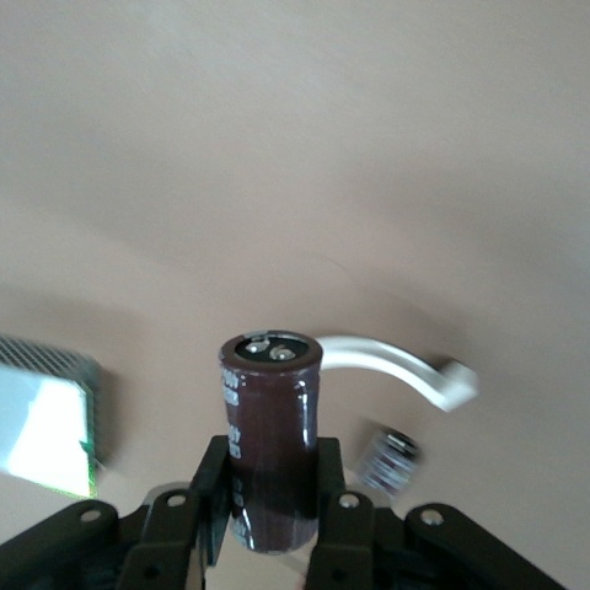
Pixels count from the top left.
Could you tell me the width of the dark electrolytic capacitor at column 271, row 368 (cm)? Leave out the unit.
2.4
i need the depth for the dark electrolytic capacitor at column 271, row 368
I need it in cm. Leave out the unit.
12.7
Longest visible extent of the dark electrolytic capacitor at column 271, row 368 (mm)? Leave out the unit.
65
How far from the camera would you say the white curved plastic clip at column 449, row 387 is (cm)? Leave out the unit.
30.6
